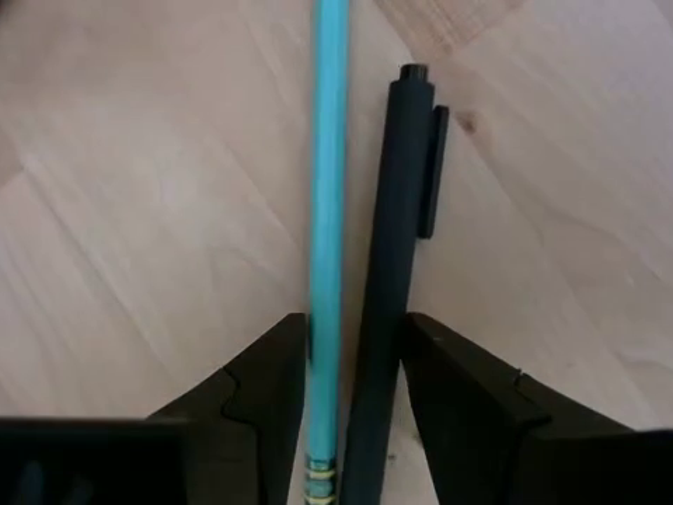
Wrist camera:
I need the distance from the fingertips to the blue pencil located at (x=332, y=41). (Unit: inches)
2.6
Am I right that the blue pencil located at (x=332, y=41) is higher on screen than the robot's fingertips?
yes
